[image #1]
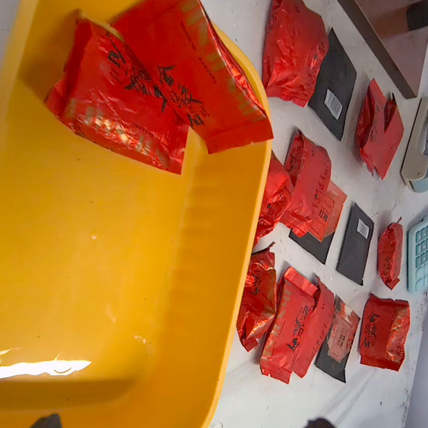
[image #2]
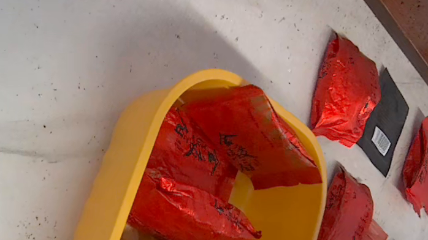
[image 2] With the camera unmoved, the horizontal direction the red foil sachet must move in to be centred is left.
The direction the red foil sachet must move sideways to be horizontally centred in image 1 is right.
